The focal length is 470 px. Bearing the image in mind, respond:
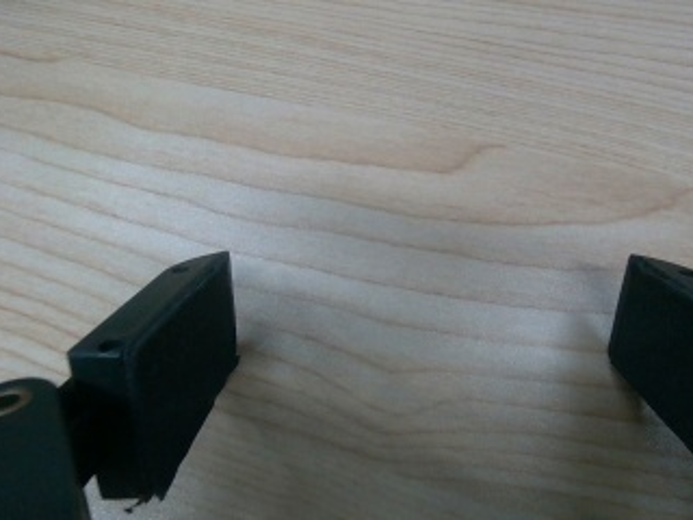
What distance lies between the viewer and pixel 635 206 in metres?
0.114

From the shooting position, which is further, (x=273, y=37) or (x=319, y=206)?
(x=273, y=37)

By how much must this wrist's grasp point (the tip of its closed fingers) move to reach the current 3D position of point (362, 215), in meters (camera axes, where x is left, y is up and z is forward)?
(0.012, 0.017, 0.006)

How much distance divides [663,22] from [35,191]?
0.193 metres

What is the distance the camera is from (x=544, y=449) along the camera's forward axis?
0.090m

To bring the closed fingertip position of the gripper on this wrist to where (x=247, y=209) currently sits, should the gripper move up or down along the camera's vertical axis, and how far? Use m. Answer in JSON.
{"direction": "up", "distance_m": 0.019}

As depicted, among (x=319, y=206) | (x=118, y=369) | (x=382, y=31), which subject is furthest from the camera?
(x=382, y=31)

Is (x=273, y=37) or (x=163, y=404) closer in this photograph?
(x=163, y=404)

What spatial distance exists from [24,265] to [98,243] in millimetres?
17

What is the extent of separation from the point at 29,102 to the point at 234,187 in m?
0.071

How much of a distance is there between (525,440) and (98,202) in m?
0.116

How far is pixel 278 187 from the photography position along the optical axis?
12.3 cm

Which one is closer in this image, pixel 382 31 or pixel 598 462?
pixel 598 462

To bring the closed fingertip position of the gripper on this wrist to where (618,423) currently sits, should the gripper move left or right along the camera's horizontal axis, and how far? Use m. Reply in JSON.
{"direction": "right", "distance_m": 0.039}

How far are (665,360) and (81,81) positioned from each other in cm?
16.5

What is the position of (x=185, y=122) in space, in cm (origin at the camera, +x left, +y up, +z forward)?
(4.5, 3.9, 13.5)

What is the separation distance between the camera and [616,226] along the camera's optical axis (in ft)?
0.366

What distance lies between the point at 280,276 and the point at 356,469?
0.045 meters

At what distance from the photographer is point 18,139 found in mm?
136

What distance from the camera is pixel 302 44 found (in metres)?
0.148

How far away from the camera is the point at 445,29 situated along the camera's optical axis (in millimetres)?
148

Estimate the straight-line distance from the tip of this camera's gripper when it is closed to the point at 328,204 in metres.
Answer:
0.030

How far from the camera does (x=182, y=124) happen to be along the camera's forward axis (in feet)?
0.443

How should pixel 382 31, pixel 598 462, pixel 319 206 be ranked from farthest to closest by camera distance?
pixel 382 31 > pixel 319 206 > pixel 598 462

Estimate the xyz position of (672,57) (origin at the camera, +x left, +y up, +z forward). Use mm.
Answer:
(-100, 62, 137)

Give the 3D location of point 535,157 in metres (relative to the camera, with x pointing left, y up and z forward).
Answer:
(-0.051, 0.028, 0.123)

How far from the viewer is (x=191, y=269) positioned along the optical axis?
0.270ft
